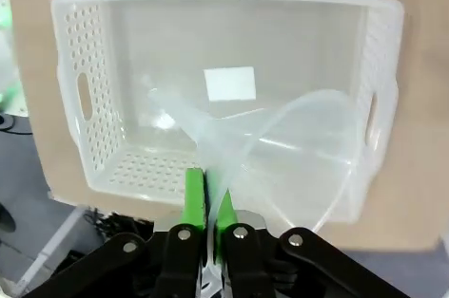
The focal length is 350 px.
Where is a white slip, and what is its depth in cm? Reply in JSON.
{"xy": [230, 83], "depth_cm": 35.4}
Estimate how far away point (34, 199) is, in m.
1.998
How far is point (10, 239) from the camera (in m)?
2.360
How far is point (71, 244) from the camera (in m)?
1.988
